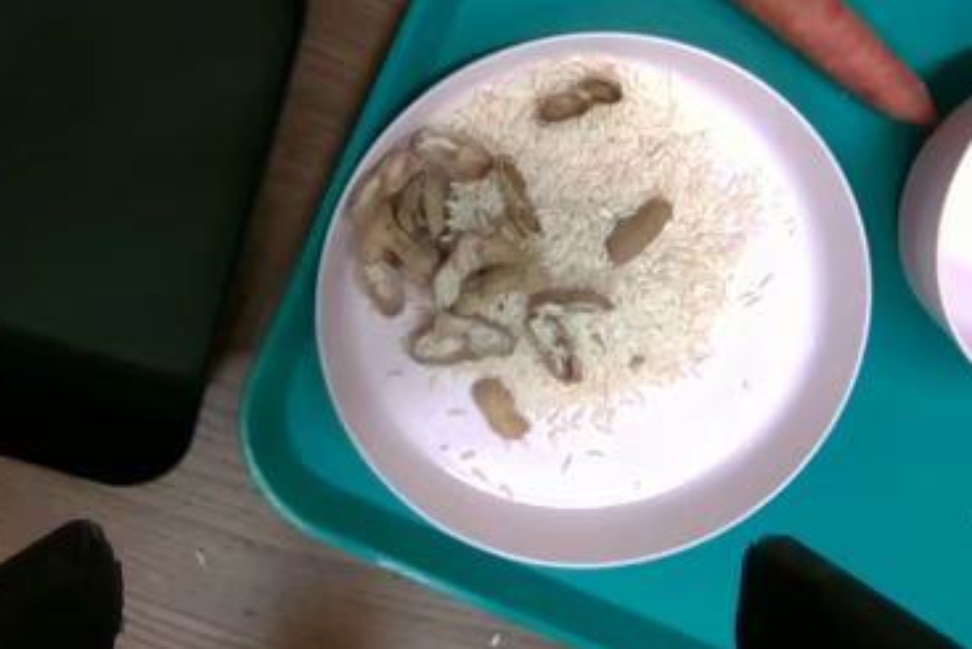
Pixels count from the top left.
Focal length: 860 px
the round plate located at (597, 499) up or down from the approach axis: Down.
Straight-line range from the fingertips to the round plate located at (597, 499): 240 mm.
